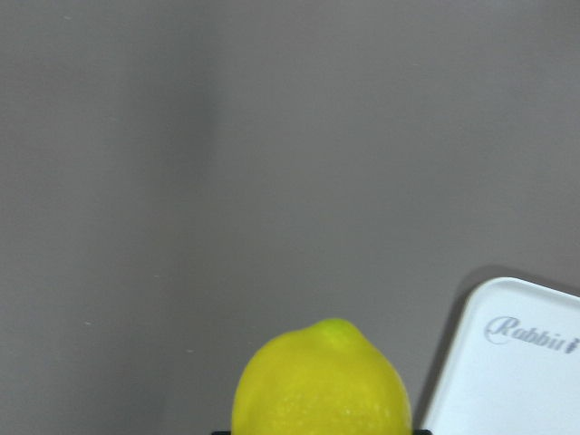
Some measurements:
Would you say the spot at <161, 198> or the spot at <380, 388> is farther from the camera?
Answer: spot at <161, 198>
